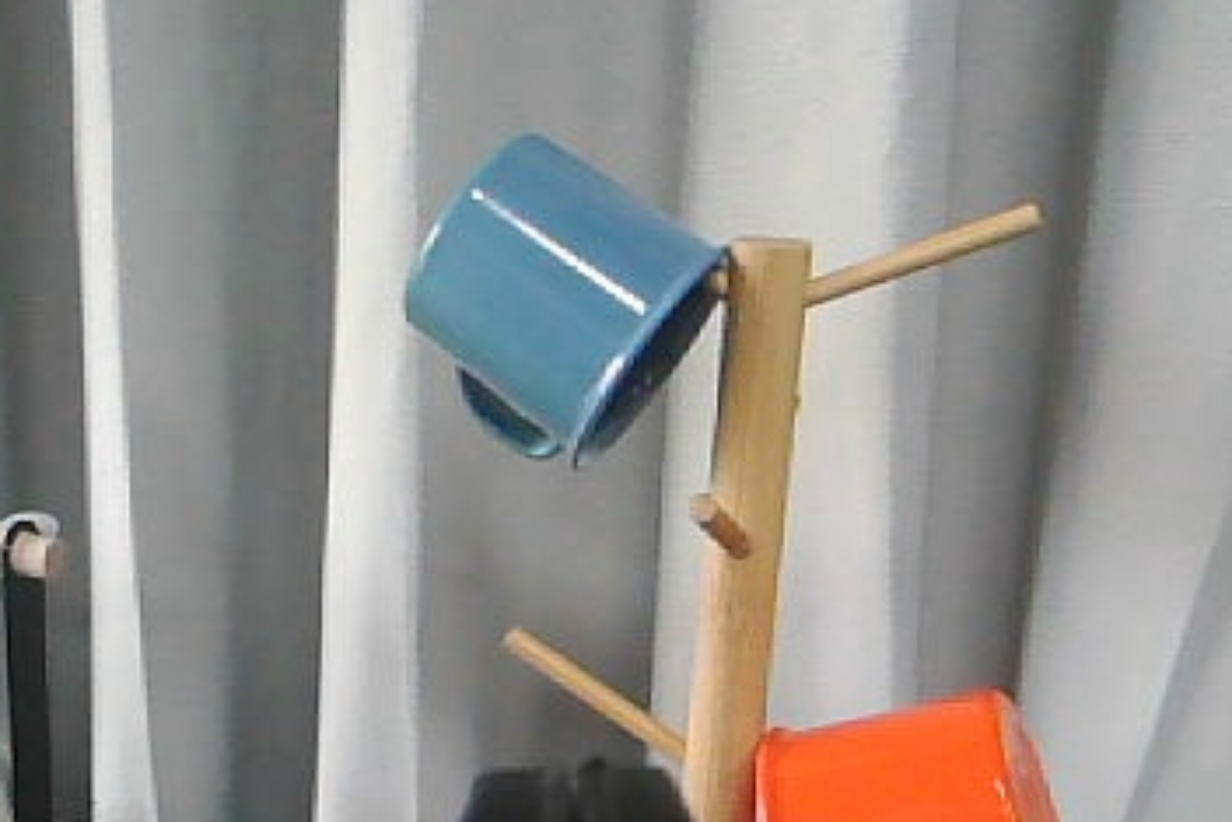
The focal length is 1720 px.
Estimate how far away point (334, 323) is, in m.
0.663
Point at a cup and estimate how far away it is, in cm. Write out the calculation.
Position in the image: (565, 299)
Opposite edges: (434, 232), (662, 376)
Apparent size = √((662 - 434)² + (376 - 232)²) = 270 px
Real size ≈ 7.5 cm
Distance = focal length · real size / apparent size = 1720 · 7.5 / 270 = 47.8 cm
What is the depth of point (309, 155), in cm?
67.1
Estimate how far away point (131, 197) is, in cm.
65.6
